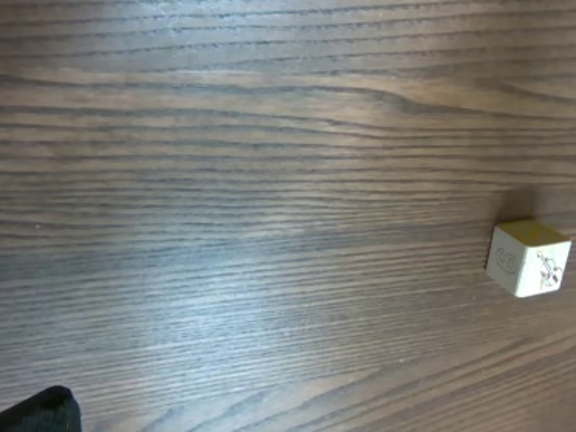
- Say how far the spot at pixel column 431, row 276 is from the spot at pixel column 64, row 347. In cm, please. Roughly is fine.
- 18 cm
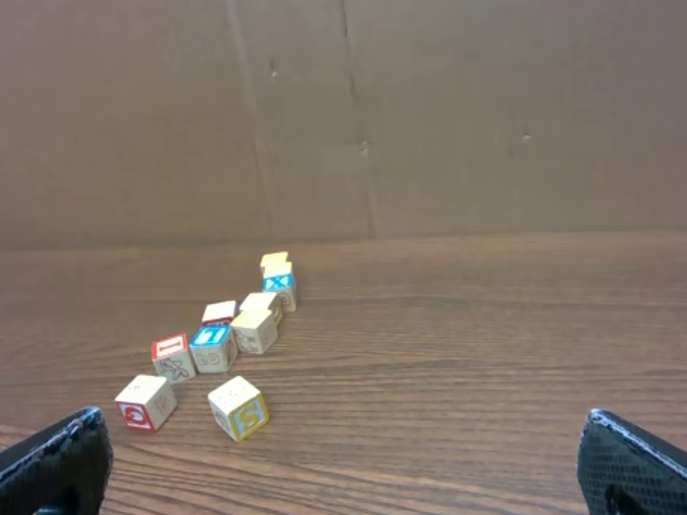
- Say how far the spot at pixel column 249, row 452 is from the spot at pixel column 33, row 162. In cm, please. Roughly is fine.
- 68 cm
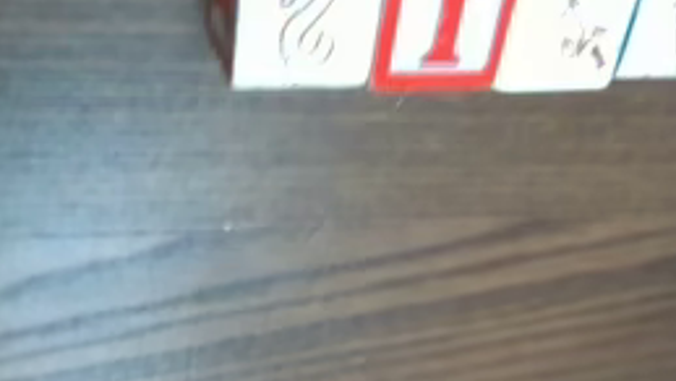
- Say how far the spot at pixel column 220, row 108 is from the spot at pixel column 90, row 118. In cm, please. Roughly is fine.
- 3 cm
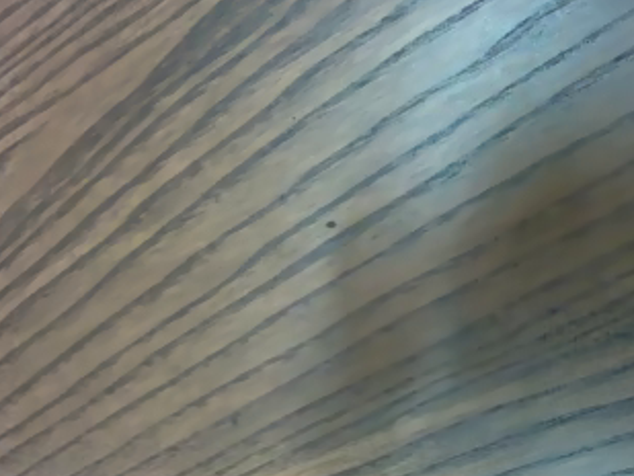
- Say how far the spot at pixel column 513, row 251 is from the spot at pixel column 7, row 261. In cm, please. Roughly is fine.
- 15 cm
